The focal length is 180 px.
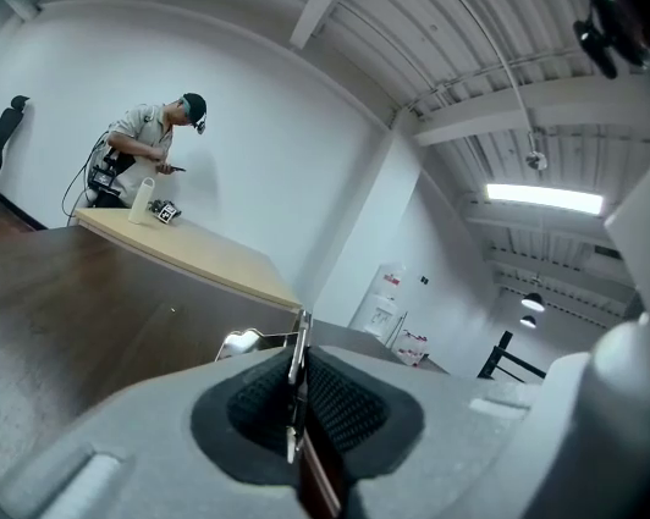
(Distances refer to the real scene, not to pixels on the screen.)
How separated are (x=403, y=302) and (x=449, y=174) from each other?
200.1cm

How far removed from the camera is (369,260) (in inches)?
71.76

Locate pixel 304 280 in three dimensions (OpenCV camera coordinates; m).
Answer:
(-0.199, 0.208, 1.819)

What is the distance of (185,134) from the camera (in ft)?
3.434

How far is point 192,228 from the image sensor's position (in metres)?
1.026

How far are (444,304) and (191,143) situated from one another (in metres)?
4.255

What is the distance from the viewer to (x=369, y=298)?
2.097 metres

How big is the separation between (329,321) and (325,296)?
0.298 m

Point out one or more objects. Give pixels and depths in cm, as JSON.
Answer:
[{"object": "person", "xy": [152, 141], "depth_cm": 65.5}]

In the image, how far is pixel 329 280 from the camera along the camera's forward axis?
166.4 centimetres

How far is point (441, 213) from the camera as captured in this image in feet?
8.376

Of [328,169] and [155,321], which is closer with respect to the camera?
[155,321]

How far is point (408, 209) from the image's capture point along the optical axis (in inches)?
88.24

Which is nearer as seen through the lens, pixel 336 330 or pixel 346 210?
pixel 336 330

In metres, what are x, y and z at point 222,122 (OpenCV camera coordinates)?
(-0.803, -1.129, 1.156)

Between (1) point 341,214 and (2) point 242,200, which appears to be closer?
(2) point 242,200

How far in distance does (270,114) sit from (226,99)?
400mm

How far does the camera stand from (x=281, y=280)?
101.0 centimetres
